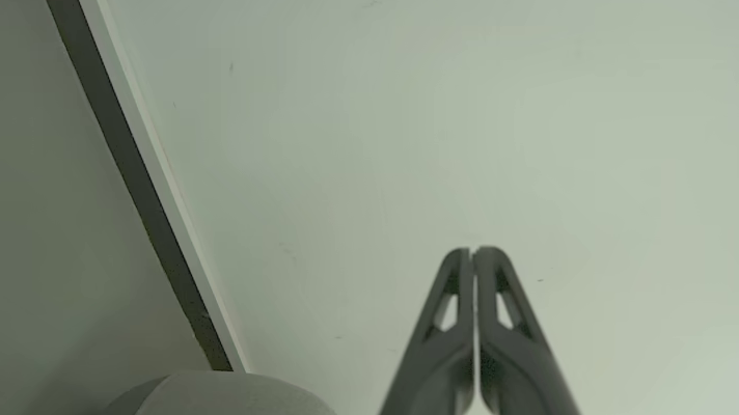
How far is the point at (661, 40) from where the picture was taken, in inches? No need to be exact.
21 in
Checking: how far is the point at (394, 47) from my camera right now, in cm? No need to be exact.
60 cm
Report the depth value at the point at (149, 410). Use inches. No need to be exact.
26 in
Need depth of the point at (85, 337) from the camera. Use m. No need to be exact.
0.71 m
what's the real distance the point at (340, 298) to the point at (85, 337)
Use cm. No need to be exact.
34 cm
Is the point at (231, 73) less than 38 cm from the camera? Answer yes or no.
no
